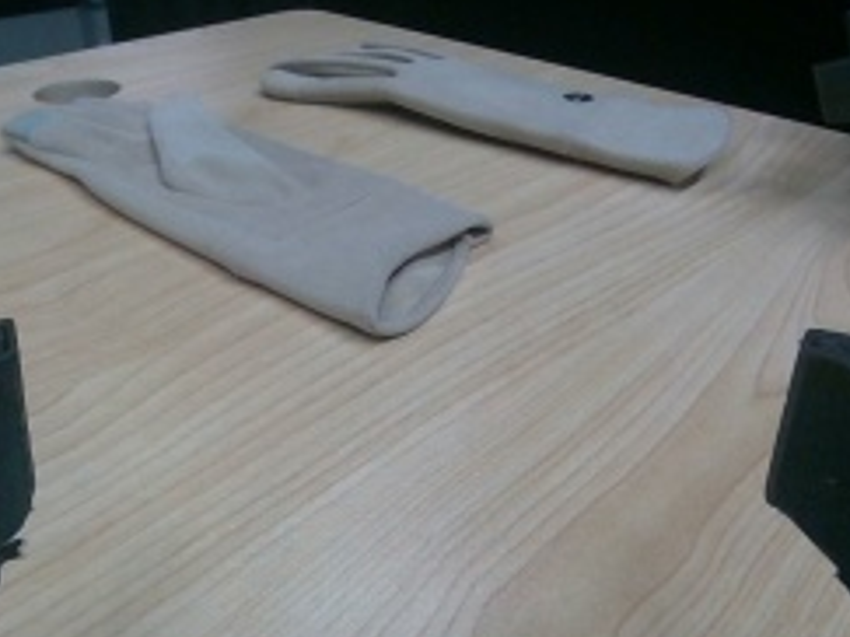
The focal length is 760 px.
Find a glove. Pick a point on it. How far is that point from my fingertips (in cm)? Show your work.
Where the fingertips would meet: at (393, 376), depth ≈ 11.4 cm
Glove: at (655, 141), depth ≈ 33.7 cm
Ahead = object depth − fingertip depth = 33.7 − 11.4 = 22.3 cm
Right of the fingertips ≈ 13.6 cm
Down from the fingertips ≈ -9.0 cm
Total distance = √(ahead² + right² + down²) = √(22.3² + 13.6² + (-9.0)²) = 27.6 cm
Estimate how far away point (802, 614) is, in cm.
15.1
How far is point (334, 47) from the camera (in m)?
0.523
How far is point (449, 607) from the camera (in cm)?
15.3
